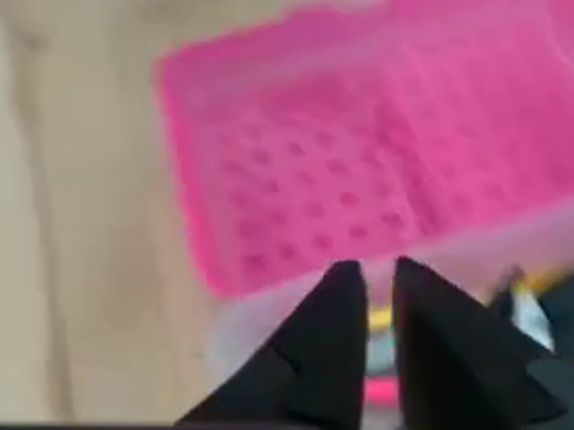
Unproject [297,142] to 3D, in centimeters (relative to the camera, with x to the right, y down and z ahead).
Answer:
(0.5, -3.5, 32.6)

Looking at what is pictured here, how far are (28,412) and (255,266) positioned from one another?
0.356 ft

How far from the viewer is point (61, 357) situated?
0.291 metres

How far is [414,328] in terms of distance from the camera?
3.51 inches

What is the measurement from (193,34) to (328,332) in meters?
0.326

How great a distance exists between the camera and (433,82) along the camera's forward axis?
0.337 metres

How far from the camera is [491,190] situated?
0.303 meters

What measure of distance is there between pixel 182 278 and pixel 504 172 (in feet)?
0.503

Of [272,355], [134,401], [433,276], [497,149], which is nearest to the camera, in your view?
[272,355]

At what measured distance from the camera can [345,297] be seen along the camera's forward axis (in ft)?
0.296

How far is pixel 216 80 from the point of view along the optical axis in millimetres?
347

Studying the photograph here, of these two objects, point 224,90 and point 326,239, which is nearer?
point 326,239

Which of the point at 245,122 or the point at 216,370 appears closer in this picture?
the point at 216,370

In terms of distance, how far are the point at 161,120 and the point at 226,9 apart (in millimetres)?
84

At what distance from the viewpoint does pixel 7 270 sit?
1.031ft

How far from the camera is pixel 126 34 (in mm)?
383

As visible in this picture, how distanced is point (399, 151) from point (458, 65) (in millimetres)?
62

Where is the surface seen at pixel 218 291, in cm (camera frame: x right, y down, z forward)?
(-2.9, 3.2, 29.5)

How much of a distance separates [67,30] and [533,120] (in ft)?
0.860

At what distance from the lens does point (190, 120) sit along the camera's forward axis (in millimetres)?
338

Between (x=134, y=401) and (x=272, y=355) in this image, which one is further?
(x=134, y=401)

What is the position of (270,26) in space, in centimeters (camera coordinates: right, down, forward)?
(-0.9, -10.2, 35.9)

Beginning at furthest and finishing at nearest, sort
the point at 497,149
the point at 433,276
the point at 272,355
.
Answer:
1. the point at 497,149
2. the point at 433,276
3. the point at 272,355
